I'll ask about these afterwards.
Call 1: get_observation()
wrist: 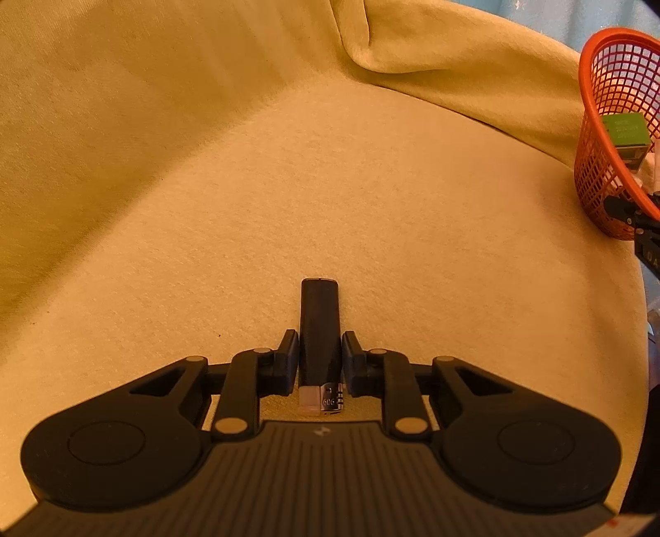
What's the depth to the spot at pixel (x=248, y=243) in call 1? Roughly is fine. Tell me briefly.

About 0.22 metres.

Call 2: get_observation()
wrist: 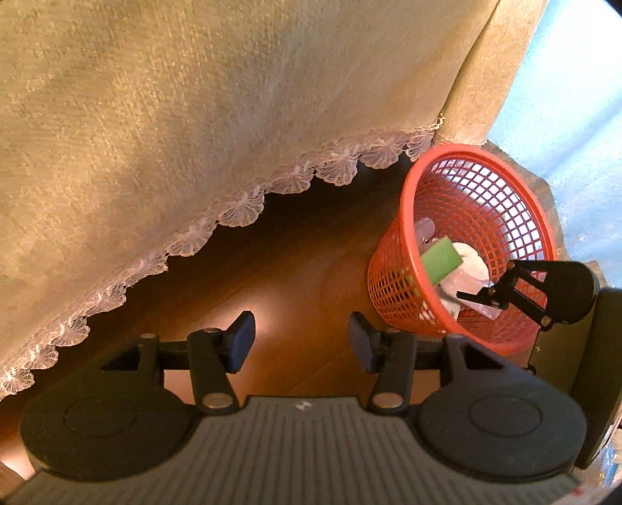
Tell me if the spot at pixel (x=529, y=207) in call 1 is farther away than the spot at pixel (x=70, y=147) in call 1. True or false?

true

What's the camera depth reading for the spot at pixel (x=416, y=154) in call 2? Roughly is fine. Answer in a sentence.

The camera is 0.30 metres from the spot at pixel (x=416, y=154) in call 2.

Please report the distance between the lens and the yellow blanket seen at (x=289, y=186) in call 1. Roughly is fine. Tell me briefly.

Around 0.26 metres.

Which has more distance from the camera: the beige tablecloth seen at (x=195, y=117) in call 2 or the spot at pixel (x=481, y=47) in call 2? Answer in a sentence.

The spot at pixel (x=481, y=47) in call 2 is further.

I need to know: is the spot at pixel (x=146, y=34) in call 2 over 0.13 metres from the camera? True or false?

false

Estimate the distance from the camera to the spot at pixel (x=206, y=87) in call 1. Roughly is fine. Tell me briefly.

0.26 metres.

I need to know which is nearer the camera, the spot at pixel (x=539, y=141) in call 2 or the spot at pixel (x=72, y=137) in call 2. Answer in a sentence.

I'd say the spot at pixel (x=72, y=137) in call 2.

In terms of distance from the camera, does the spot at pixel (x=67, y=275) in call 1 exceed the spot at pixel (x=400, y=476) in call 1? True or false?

true

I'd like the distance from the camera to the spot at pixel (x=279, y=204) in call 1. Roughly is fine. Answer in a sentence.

That's 0.25 metres.

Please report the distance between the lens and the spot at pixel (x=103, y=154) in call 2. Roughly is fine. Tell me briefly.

Roughly 0.10 metres.

